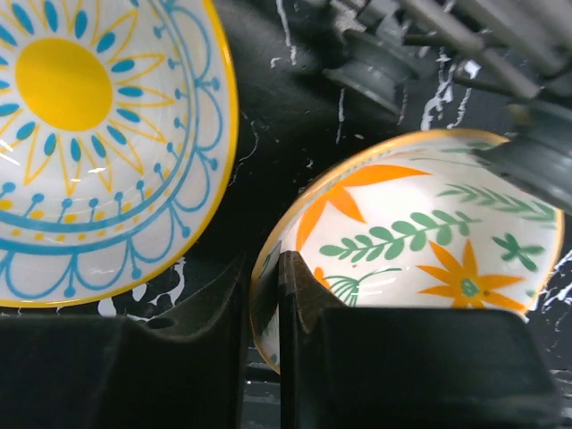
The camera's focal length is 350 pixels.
**Question:** Please tell me the depth of the spot at pixel 446,185 as seen from the camera. Tell me briefly.
**Answer:** Roughly 15.9cm from the viewpoint.

**Question:** Tell me the distance between the spot at pixel 446,185 and the spot at pixel 140,306. Tell me briefly.
**Answer:** roughly 16.3cm

**Question:** Depth reading at the spot at pixel 140,306? Answer in a sentence.
**Answer:** It's roughly 18.3cm from the lens.

**Question:** What distance separates the spot at pixel 416,129 from the camera? Tell me briefly.
**Answer:** Approximately 16.1cm.

